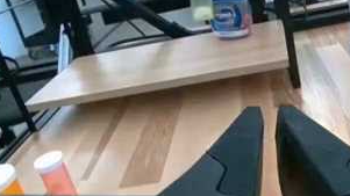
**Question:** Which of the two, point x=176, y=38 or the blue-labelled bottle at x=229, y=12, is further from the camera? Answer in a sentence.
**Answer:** It's point x=176, y=38.

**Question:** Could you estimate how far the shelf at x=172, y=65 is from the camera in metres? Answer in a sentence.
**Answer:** It's 0.623m away.

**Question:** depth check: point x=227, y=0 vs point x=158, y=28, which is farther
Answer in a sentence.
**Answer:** Point x=158, y=28 is further.

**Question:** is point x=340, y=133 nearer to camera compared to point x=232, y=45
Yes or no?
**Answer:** yes

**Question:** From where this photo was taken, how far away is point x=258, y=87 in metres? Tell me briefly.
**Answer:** 0.576m or so.

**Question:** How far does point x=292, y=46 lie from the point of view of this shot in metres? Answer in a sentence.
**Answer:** It's about 0.502m away.

